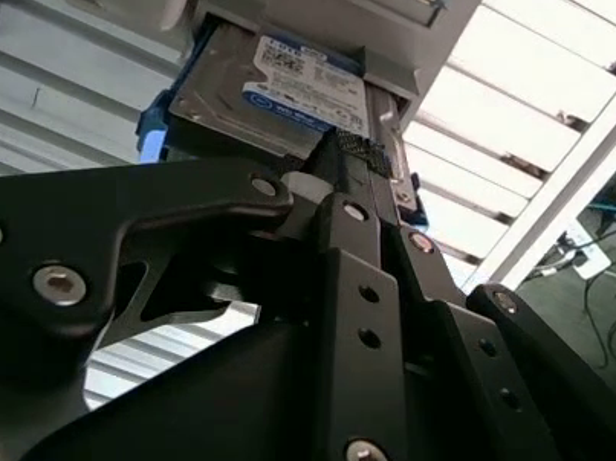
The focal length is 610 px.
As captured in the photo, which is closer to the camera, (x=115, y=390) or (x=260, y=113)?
(x=260, y=113)

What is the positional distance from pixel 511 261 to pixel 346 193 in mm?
335

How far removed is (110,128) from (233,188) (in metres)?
0.316

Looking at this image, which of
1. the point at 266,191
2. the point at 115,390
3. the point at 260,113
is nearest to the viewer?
the point at 266,191

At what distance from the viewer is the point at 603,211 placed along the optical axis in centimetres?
133.8

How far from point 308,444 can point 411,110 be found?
285 millimetres

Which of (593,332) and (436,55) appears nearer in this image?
(436,55)

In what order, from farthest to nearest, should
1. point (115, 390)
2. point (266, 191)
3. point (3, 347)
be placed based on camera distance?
point (115, 390)
point (266, 191)
point (3, 347)

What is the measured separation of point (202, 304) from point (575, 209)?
0.364 m

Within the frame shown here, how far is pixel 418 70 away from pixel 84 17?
200mm

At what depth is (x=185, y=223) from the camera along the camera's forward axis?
0.316 ft

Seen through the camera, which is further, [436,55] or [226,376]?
[436,55]

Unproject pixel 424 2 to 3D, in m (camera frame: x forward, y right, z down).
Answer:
(0.322, 0.063, -0.124)

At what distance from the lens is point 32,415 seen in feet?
0.224

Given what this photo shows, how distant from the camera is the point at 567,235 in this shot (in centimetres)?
137.8

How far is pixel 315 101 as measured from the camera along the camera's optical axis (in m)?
0.273

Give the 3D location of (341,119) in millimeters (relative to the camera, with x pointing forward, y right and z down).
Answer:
(270, 15, -50)

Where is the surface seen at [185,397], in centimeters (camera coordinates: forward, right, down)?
(7.1, -1.4, 1.9)

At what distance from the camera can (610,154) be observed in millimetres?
387

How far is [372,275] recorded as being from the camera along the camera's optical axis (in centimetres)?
10.0

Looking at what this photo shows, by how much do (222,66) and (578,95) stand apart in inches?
8.98

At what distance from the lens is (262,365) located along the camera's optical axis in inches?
3.18

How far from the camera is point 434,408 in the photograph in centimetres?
8.9
